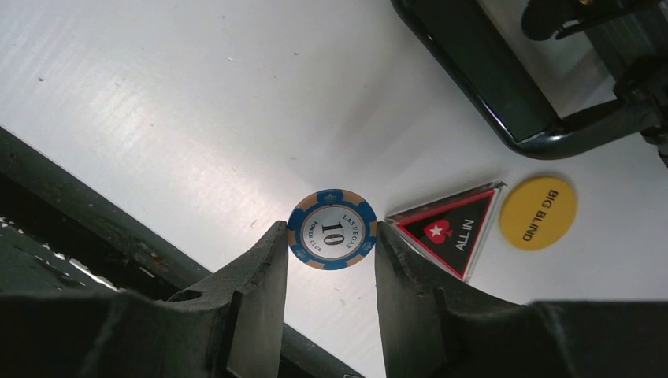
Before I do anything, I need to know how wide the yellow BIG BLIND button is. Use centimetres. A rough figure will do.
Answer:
5
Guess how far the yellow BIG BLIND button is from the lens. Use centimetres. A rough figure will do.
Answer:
20
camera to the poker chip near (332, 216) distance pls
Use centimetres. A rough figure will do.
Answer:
14
